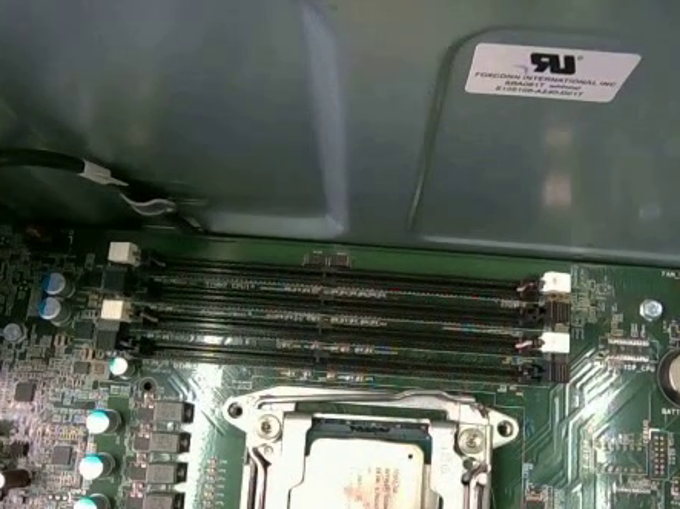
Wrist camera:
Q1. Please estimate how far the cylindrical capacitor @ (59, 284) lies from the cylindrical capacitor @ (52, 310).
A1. 0.4 inches

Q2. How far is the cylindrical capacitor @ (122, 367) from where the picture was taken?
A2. 8.1 inches

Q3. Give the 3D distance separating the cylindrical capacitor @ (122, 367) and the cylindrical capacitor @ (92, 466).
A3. 1.3 inches

